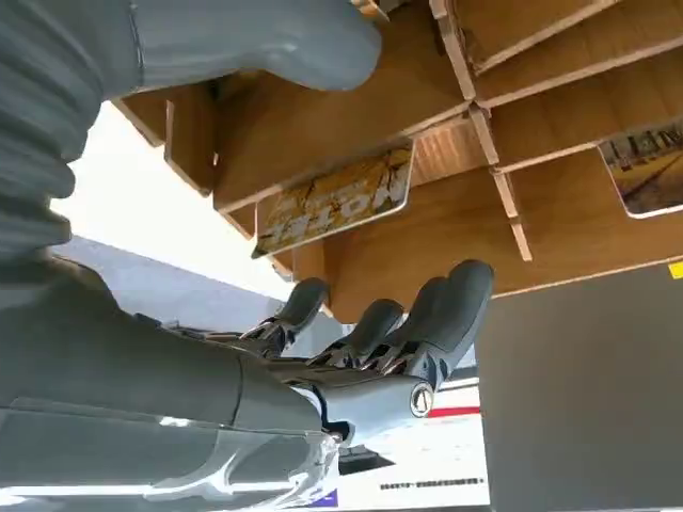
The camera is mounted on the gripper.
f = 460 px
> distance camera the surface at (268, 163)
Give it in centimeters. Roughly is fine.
17
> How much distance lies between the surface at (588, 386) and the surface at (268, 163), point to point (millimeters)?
247
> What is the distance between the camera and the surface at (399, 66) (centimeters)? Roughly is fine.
16
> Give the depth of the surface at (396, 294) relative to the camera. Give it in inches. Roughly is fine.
8
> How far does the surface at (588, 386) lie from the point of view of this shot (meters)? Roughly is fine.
0.28
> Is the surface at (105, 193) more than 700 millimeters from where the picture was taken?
No
